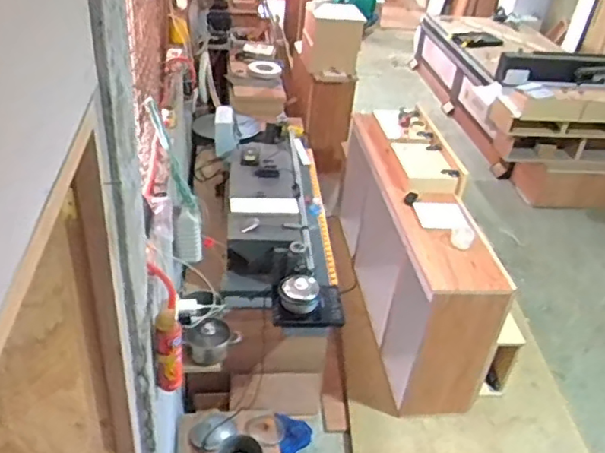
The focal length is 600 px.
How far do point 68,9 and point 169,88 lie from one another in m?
1.85

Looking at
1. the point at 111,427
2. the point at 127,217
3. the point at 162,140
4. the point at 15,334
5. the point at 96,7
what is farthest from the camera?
the point at 162,140

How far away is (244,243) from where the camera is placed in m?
2.65

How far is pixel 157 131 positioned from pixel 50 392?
1.16 metres

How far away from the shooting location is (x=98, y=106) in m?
1.14

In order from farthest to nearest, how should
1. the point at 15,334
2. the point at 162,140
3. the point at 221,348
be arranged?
the point at 221,348 > the point at 162,140 > the point at 15,334

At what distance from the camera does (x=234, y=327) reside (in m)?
2.86

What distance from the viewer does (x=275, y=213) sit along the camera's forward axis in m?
2.78

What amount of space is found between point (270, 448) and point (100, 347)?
1.25 metres

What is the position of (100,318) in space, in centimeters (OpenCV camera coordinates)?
(-45.0, 20.4, 133.2)

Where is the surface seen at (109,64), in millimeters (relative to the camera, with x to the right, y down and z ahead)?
(-374, -312, 1154)

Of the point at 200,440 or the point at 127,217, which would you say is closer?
the point at 127,217

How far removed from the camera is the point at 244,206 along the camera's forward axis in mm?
2792

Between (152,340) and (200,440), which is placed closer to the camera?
(152,340)

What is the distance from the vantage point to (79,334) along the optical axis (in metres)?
1.31

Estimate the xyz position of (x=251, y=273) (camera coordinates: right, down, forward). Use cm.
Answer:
(-23.0, 21.3, 271.6)

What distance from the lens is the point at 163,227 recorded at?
1.91 m

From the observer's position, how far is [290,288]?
256.8 centimetres

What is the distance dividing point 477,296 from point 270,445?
1073 mm

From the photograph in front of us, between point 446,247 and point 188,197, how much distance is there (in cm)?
123.0

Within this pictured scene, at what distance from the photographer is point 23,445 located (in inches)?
54.33

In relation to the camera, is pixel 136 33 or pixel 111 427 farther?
pixel 136 33

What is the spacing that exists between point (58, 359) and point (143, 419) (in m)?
0.46
